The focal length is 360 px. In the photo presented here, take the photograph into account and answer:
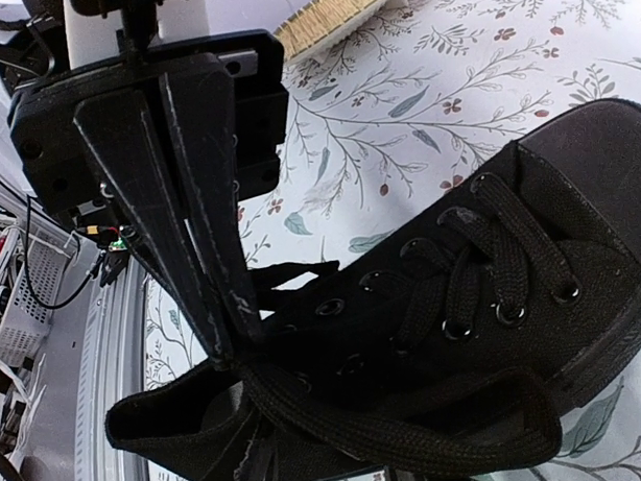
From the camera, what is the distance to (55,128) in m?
0.08

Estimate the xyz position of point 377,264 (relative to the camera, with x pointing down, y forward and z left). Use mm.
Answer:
(8, 116, -19)

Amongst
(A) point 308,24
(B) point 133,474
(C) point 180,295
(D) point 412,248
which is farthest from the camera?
(A) point 308,24

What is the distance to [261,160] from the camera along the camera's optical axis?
0.14 meters

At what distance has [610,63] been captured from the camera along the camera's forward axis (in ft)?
0.44

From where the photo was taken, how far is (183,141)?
0.09 metres

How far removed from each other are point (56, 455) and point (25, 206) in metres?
0.55

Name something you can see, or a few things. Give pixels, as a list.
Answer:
- lace (407, 426)

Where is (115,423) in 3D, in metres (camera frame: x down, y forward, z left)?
(0.079, 0.122, 0.089)

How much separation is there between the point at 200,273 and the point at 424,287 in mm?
60

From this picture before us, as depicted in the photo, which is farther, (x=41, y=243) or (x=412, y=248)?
(x=41, y=243)

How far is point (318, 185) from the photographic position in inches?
9.36

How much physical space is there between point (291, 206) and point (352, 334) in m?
0.16

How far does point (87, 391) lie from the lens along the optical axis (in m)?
0.32

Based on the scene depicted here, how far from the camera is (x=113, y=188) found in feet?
0.26

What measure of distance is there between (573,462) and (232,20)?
67.8 centimetres

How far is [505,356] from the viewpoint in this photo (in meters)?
0.09

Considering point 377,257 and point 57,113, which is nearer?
point 57,113
